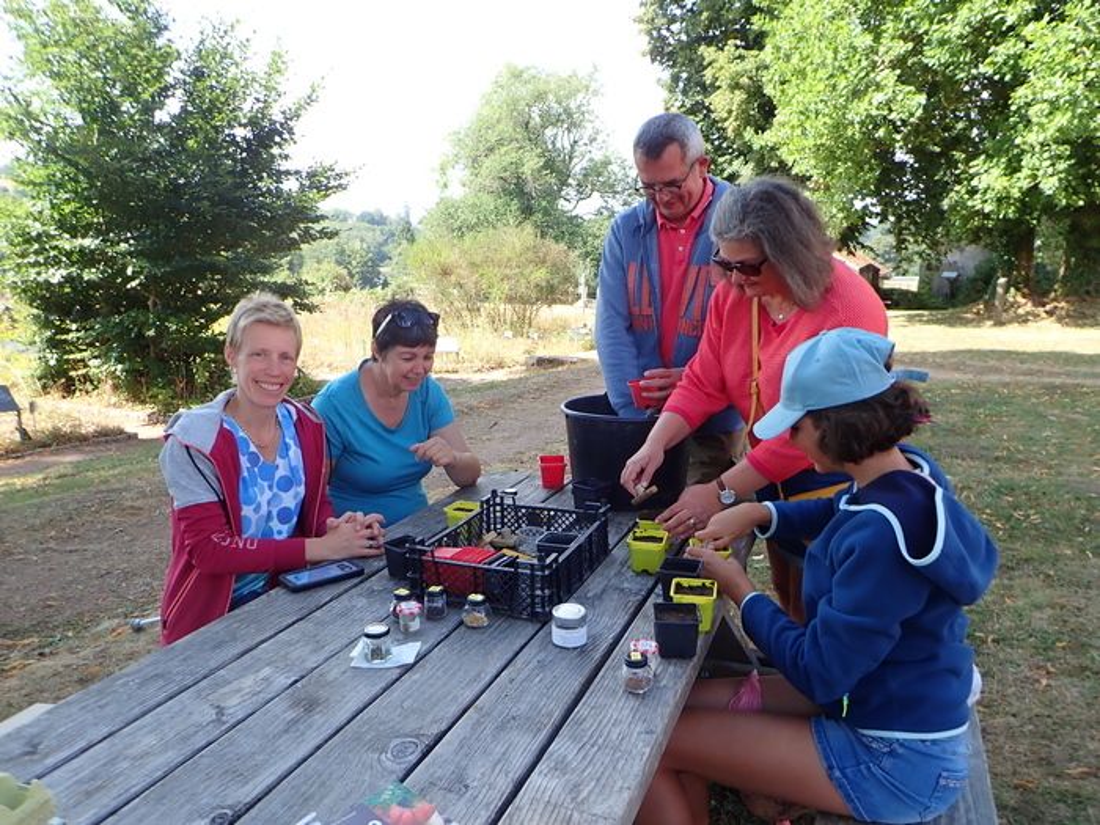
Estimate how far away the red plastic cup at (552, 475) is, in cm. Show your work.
Endpoints: (552, 454), (552, 491)
Actual size ≈ 14.6 cm
Size in pixels = 491 - 454 = 37 px
Focal length ≈ 760 px
Distance = focal length · actual size / size in pixels = 760 · 14.6 / 37 = 299.9 cm
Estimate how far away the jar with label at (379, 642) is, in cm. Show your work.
Endpoints: (377, 622), (377, 662)
Actual size ≈ 8.8 cm
Size in pixels = 662 - 622 = 40 px
Distance = focal length · actual size / size in pixels = 760 · 8.8 / 40 = 167.2 cm
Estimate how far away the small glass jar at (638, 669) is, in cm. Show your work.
Endpoints: (638, 649), (638, 694)
Actual size ≈ 9.1 cm
Size in pixels = 694 - 649 = 45 px
Distance = focal length · actual size / size in pixels = 760 · 9.1 / 45 = 153.7 cm
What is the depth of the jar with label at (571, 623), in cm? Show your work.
Endpoints: (568, 602), (568, 649)
Actual size ≈ 10.8 cm
Size in pixels = 649 - 602 = 47 px
Distance = focal length · actual size / size in pixels = 760 · 10.8 / 47 = 174.6 cm
